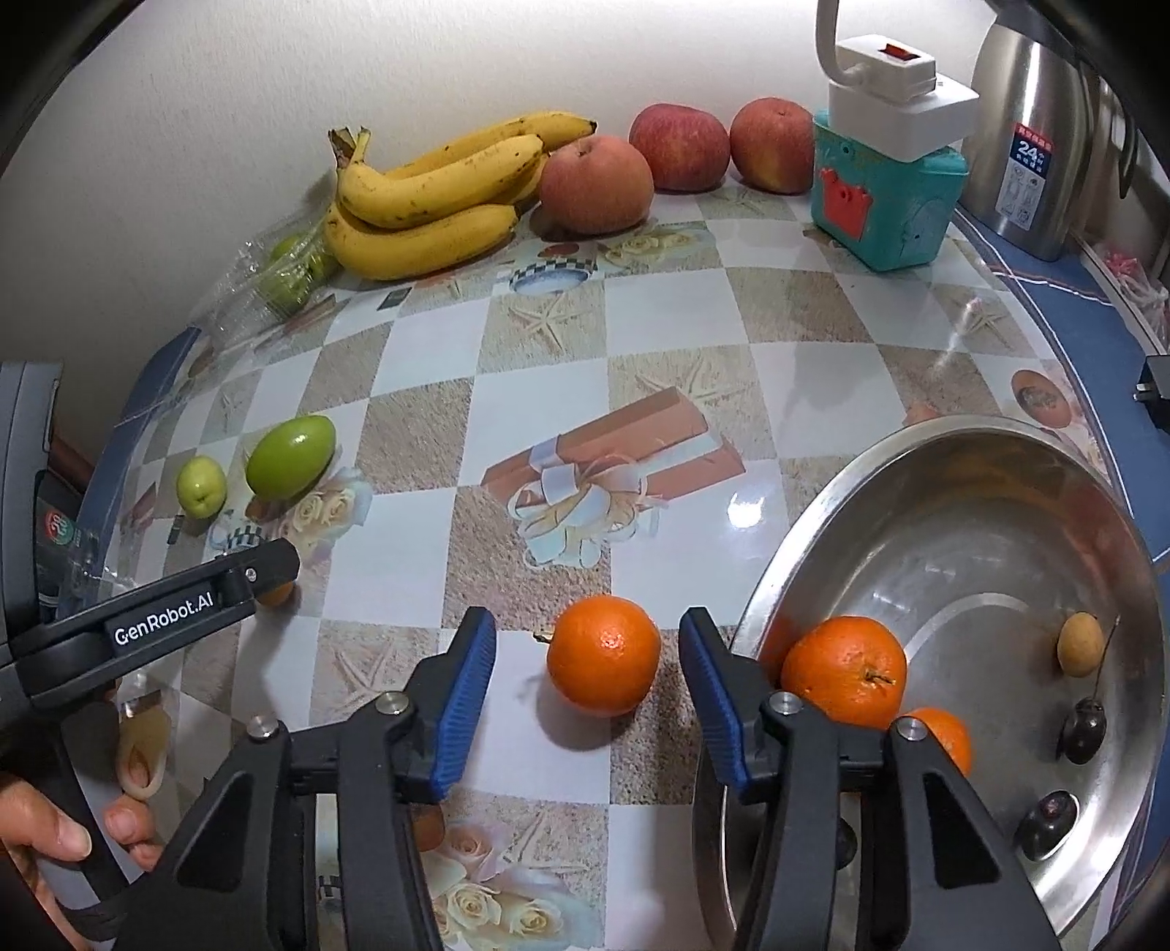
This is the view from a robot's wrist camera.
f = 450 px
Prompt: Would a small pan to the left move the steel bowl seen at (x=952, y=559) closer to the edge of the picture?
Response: Yes

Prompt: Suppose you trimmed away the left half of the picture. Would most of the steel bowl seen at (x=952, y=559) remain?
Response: Yes

